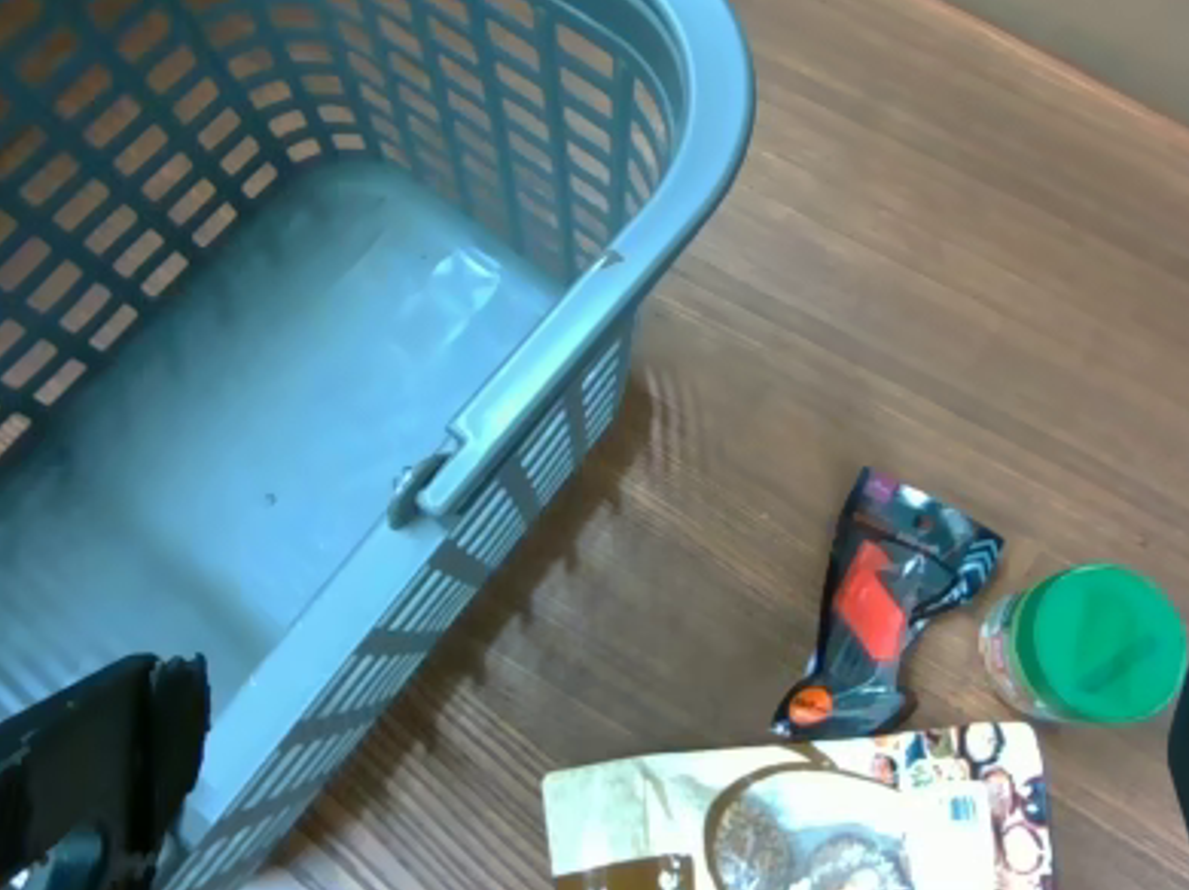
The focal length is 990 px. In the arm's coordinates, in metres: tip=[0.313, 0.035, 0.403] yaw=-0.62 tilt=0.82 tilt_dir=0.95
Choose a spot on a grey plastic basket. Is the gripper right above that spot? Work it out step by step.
Grey plastic basket: pixel (708, 80)
Spot straight below the gripper: (673, 729)
Offset right in the image ≈ 0.008 m
Offset up in the image ≈ 0.173 m
Image right, in the arm's axes = (cos(yaw), sin(yaw)) = (cos(-0.62), sin(-0.62)) = (0.814, -0.581)
Image up, in the arm's axes = (-sin(yaw), cos(yaw)) = (0.581, 0.814)
Move = offset right × image right + offset up × image up = 0.008 × (0.814, -0.581) + 0.173 × (0.581, 0.814) = (0.107, 0.136) m
Target = tip + move = (0.313, 0.035) + (0.107, 0.136) = (0.420, 0.171) m
Distance to move = √(0.107² + 0.136²) = 0.173 m
Lined up (within 0.02 m)? 0.173 ≥ 0.02, so no
